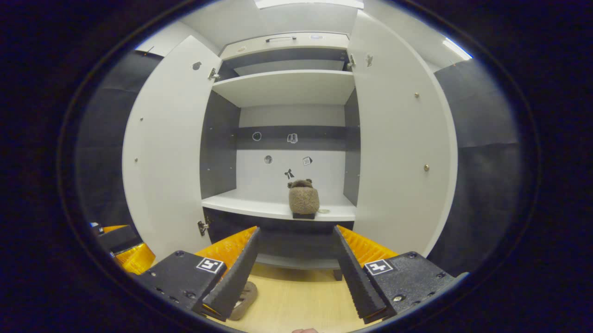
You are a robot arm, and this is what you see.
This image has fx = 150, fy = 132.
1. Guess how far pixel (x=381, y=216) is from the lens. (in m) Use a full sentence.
From where the picture was taken, pixel (x=381, y=216) is about 0.209 metres away.
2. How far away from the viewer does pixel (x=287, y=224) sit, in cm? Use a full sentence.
Pixel (x=287, y=224) appears at a camera distance of 60.4 centimetres.
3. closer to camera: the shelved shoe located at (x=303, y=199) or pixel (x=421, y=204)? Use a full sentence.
For the shelved shoe located at (x=303, y=199) versus pixel (x=421, y=204), closer to the camera is pixel (x=421, y=204).
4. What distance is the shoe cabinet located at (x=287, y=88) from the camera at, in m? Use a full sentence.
The shoe cabinet located at (x=287, y=88) is at a depth of 0.449 metres.
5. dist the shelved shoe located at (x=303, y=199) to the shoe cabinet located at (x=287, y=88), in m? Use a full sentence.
In the real scene, the shelved shoe located at (x=303, y=199) and the shoe cabinet located at (x=287, y=88) are separated by 0.425 metres, point to point.
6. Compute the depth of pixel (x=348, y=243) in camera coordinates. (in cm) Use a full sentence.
The depth of pixel (x=348, y=243) is 10.5 centimetres.
